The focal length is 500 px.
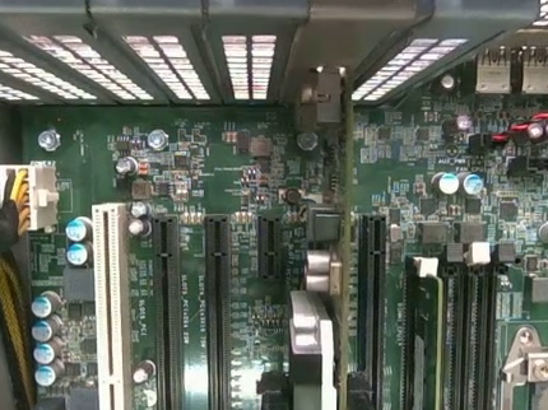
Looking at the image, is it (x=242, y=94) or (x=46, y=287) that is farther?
(x=46, y=287)

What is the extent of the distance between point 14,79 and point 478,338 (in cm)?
19.3

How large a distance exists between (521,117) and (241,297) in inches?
5.33

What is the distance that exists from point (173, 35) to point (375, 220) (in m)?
0.118

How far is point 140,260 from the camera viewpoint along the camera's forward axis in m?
0.200

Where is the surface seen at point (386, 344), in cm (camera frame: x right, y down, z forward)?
(4.7, 5.8, 20.4)

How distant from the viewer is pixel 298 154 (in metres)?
0.201

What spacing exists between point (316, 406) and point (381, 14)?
9.4cm

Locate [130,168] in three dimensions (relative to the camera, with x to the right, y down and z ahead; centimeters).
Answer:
(-5.5, -1.4, 19.5)

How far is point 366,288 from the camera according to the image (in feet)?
0.655

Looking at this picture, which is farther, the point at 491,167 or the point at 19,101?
the point at 491,167

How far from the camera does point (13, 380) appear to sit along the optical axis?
19.4cm

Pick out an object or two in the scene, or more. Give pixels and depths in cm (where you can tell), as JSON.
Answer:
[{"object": "gpu", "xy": [314, 349]}, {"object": "green motherboard", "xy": [236, 166], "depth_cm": 20.0}]

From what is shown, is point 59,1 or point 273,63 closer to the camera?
point 59,1

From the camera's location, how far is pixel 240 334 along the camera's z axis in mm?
203

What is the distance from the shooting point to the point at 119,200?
199 mm

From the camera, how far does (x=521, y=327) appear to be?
0.207 m

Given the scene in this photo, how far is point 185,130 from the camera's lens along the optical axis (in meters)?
0.199
